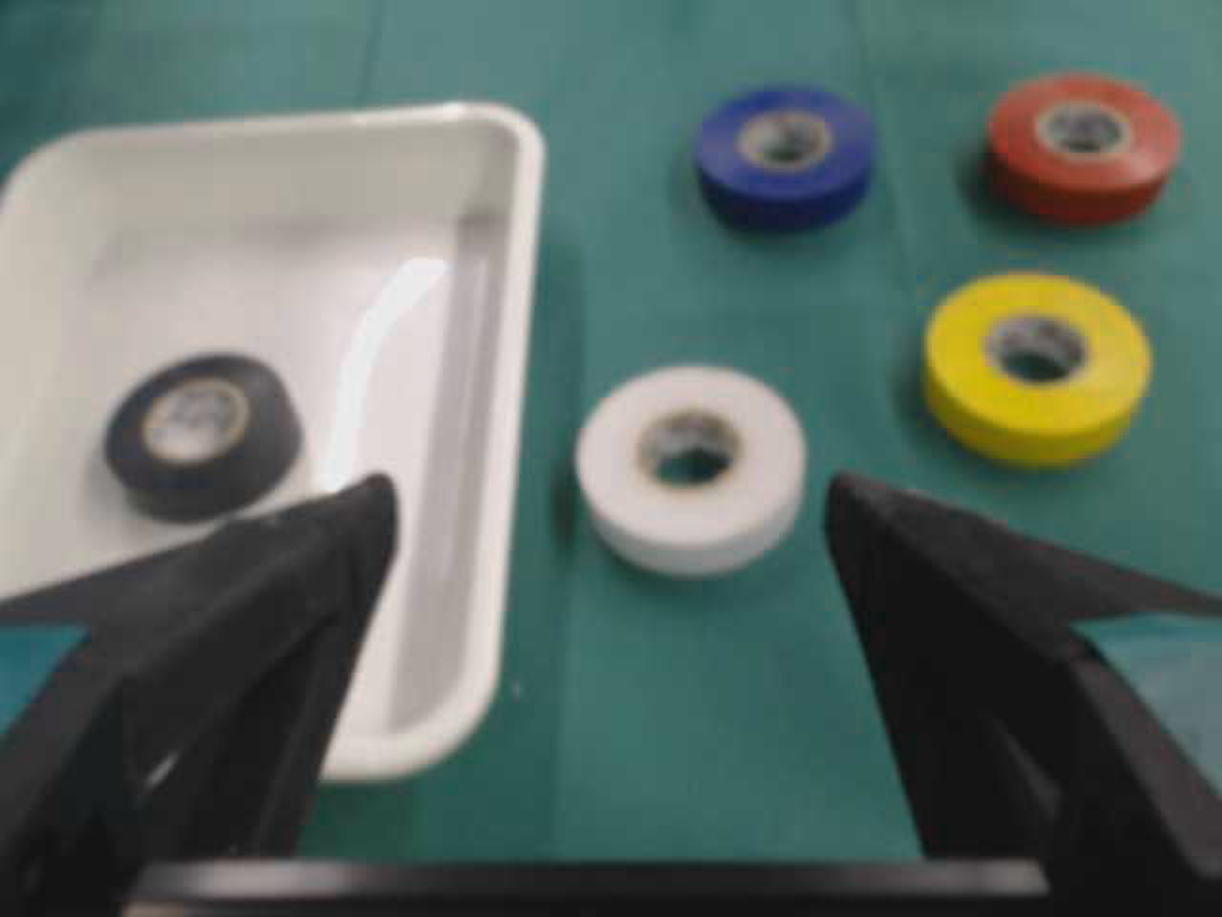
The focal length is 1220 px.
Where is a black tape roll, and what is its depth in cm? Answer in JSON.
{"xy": [201, 440], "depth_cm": 43.3}
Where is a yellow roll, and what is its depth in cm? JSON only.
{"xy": [1037, 362], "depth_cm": 44.1}
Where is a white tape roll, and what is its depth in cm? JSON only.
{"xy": [694, 449], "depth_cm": 43.0}
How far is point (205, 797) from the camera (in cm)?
12.7
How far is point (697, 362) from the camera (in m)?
0.459
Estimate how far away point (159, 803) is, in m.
0.125
